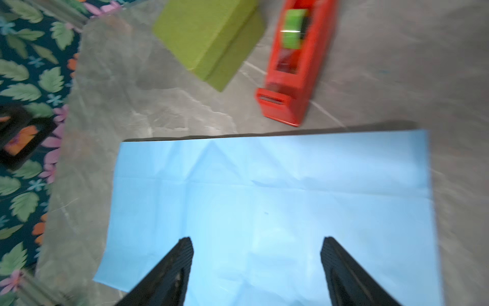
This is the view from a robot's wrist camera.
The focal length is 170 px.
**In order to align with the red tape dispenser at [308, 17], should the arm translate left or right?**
Easy: right.

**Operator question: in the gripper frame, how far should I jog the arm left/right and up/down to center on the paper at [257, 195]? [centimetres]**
Move 0.4 centimetres right and 9.2 centimetres down.

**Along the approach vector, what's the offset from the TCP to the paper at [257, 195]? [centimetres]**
14.1 centimetres more.

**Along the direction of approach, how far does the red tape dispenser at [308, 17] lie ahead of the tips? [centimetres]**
Something like 17.2 centimetres.

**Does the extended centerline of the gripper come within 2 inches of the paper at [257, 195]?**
No

